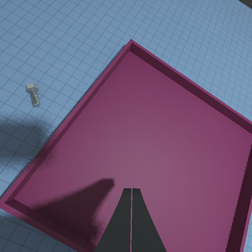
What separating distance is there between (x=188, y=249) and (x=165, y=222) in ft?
0.14

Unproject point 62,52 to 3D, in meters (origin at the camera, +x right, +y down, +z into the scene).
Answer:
(-0.093, -0.108, 0.216)

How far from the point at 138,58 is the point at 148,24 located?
8.4 centimetres

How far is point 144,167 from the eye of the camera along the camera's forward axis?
19.4 cm

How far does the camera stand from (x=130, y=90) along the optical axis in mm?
220

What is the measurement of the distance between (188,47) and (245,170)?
0.24 metres

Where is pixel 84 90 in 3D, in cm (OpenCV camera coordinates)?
(-5.9, -5.1, 20.8)

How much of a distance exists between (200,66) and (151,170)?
214 mm

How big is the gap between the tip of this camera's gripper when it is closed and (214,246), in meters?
0.16

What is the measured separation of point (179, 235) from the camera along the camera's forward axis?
18.1cm

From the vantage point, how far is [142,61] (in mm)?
238

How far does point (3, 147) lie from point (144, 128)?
0.17 m

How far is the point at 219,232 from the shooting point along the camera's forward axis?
0.632ft

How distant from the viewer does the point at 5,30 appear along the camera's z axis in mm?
206

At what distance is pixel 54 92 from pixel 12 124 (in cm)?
6.3

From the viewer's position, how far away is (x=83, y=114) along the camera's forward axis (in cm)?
19.5

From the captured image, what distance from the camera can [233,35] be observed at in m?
0.31

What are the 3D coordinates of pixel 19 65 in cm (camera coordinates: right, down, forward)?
(-14.3, -8.2, 19.8)

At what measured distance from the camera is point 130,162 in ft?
0.63
